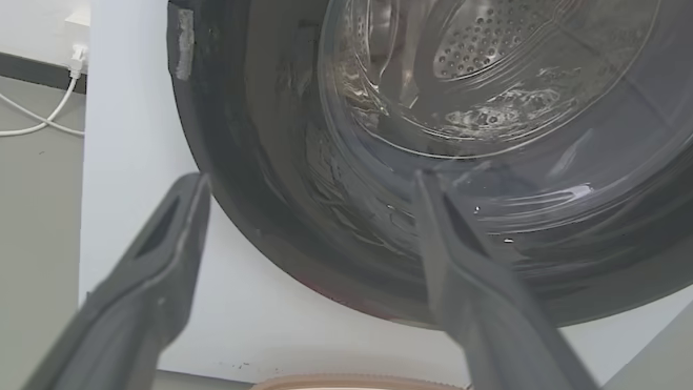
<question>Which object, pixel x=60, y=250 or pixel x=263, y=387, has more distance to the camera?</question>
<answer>pixel x=60, y=250</answer>
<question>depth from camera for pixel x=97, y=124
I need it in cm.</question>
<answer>approximately 39.3 cm</answer>
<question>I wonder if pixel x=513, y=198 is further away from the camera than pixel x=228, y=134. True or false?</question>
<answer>true</answer>
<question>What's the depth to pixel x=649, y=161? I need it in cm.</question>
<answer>approximately 42.9 cm</answer>
